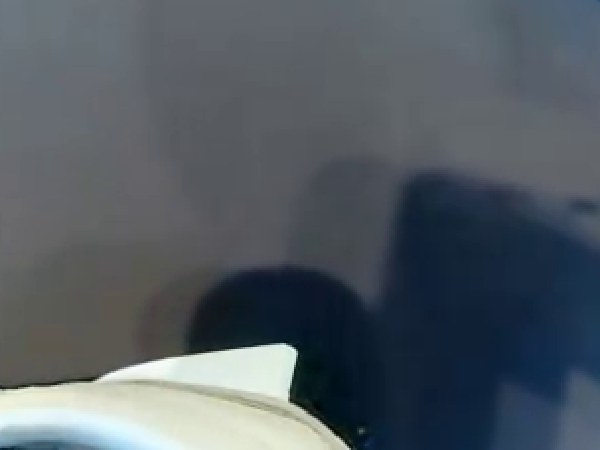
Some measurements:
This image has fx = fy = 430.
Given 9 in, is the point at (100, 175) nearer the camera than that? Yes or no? Yes
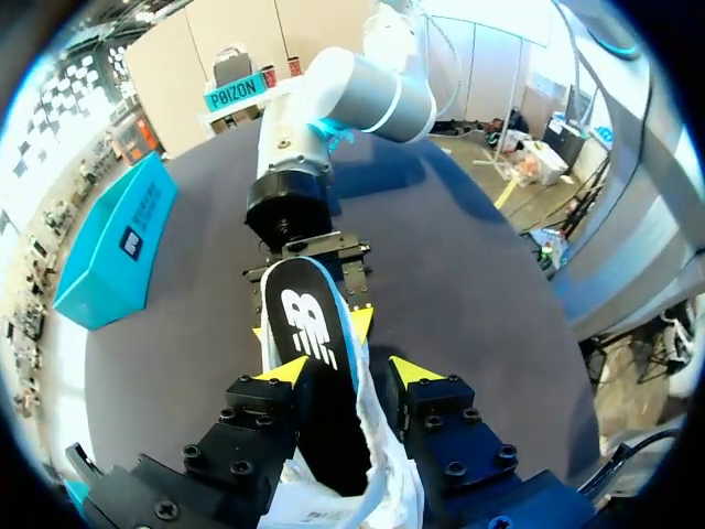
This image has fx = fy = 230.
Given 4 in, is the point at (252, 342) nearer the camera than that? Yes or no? No
